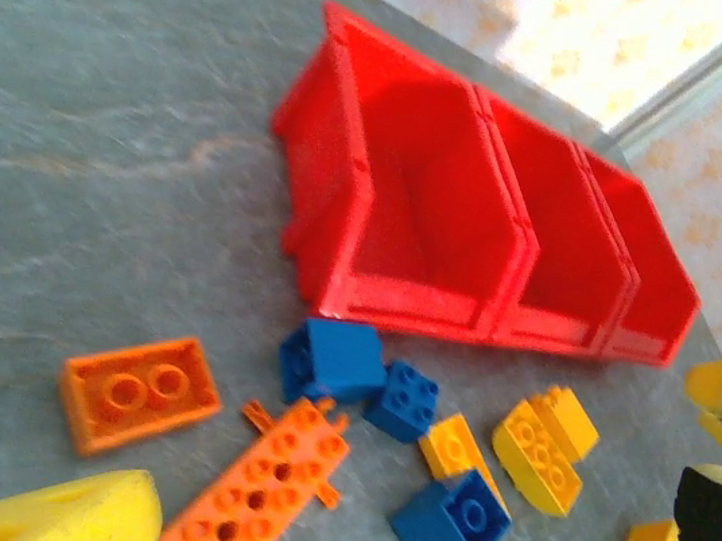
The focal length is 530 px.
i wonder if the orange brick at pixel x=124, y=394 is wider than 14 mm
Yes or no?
yes

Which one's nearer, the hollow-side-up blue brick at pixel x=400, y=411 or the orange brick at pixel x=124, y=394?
the orange brick

